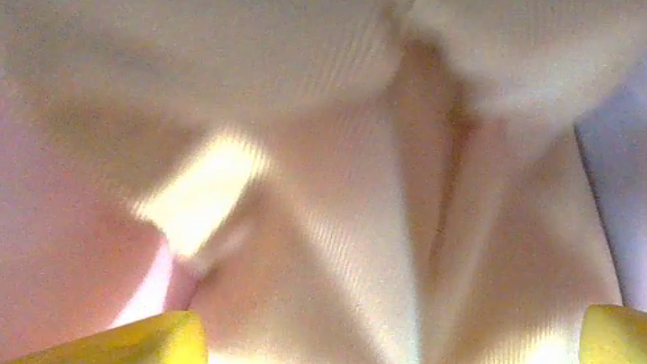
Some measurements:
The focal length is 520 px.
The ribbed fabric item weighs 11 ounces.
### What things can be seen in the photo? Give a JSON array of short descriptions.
["ribbed peach-beige fabric", "bright cream patch", "pinkish area on the left", "greyish-lavender area on the right", "two yellow gripper fingertips"]

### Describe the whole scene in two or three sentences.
A blurry close-up shows peach-beige ribbed fabric with folds and creases filling most of the view. There is a pinkish area on the left, a greyish-lavender area on the right and a bright cream patch left of centre. Two yellow gripper fingertips show in the bottom corners.

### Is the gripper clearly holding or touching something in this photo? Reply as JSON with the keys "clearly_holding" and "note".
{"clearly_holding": false, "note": "The two fingertips are apart with ribbed peach-beige fabric in view between them; whether they touch it can't be told."}

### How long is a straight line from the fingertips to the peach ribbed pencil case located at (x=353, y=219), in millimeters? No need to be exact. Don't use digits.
twenty-two millimetres

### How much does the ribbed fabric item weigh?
11 ounces

